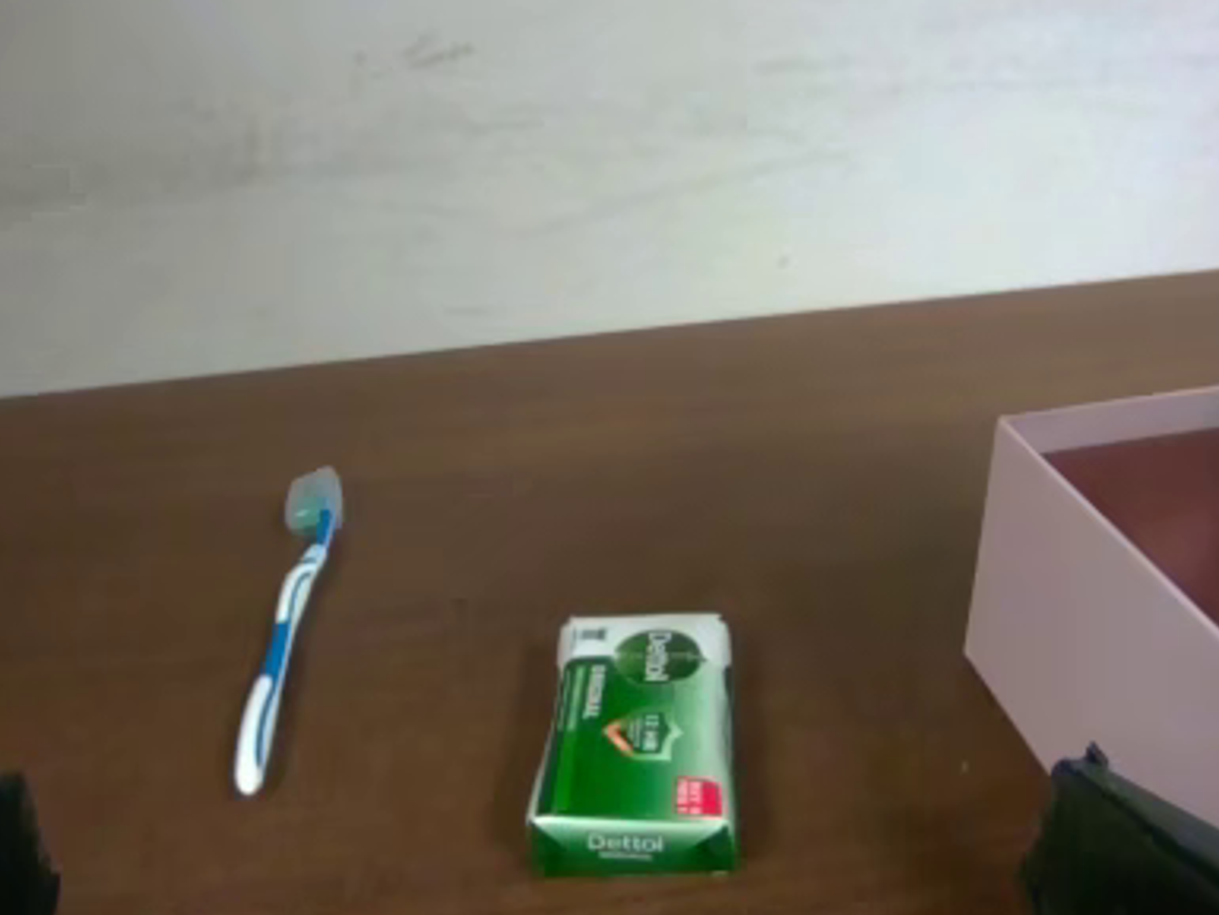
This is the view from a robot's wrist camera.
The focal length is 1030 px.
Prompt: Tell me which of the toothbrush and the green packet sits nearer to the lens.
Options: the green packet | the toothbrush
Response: the green packet

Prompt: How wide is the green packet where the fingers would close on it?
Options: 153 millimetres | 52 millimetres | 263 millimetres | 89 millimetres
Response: 52 millimetres

